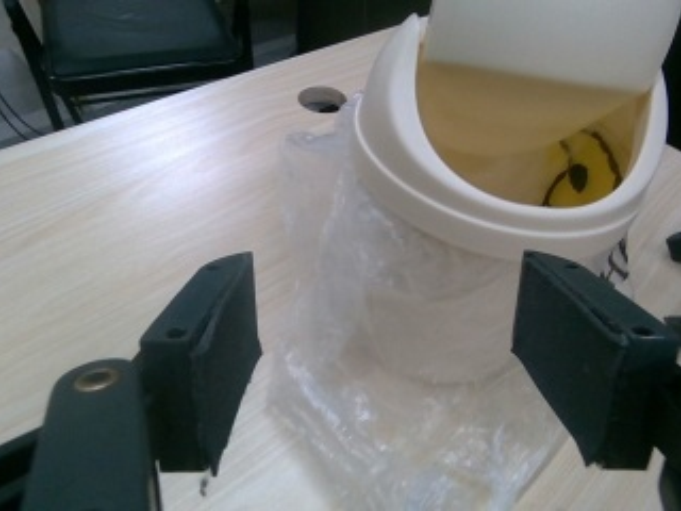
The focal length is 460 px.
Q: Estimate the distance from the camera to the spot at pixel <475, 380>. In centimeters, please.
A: 26.8 centimetres.
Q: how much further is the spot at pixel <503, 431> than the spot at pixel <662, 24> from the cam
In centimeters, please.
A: 9.5 centimetres.
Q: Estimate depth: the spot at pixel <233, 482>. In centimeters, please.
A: 23.2 centimetres.
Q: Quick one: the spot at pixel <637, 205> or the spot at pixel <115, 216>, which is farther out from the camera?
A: The spot at pixel <115, 216>.
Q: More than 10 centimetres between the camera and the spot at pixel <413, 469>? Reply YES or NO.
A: YES.
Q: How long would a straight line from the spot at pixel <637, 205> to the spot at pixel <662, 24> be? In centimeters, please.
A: 6.6 centimetres.
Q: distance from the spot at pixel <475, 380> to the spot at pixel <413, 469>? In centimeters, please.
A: 7.4 centimetres.
